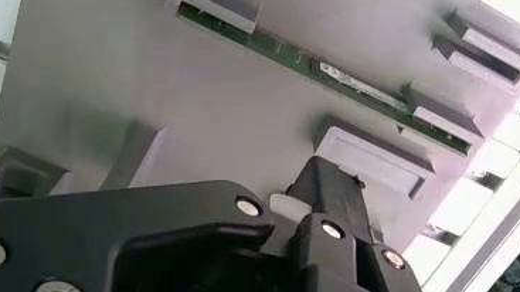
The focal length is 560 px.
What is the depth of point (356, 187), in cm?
16.3
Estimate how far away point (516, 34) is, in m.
0.242
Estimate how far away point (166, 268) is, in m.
0.103
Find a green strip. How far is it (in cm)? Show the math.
Position in the image: (291, 55)
Endpoints: (183, 4), (469, 145)
Apparent size = √((469 − 183)² + (145 − 4)²) = 319 px
Actual size ≈ 13.6 cm
Distance = focal length × actual size ÷ apparent size = 560 × 13.6 ÷ 319 = 23.9 cm
